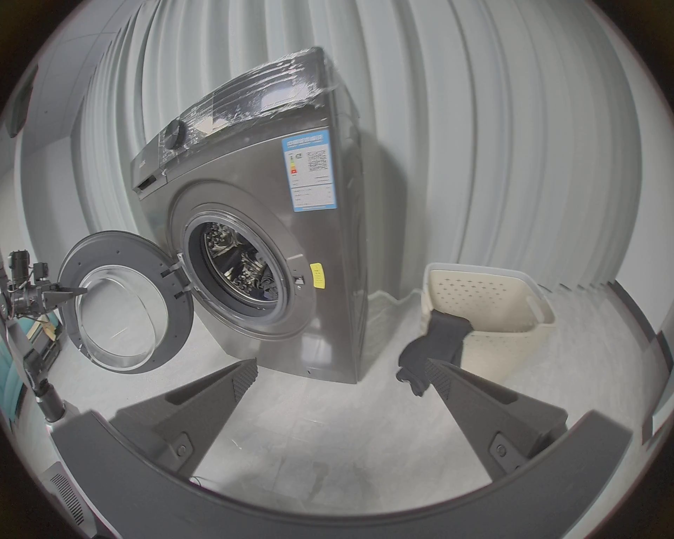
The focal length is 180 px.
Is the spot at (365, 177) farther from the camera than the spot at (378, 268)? No
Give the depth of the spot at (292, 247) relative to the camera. Around 321 mm
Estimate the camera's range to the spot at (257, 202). Around 284 mm
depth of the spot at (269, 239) Around 327 mm
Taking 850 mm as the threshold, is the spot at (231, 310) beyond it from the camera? No
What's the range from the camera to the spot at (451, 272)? Around 550 mm
